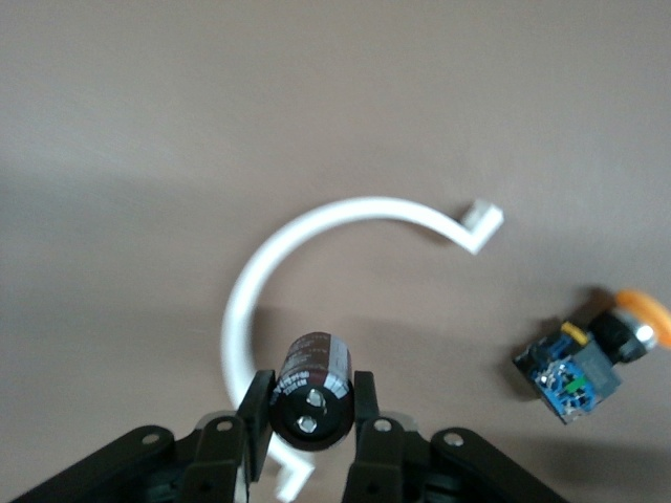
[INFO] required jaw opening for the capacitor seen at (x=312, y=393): 28 mm
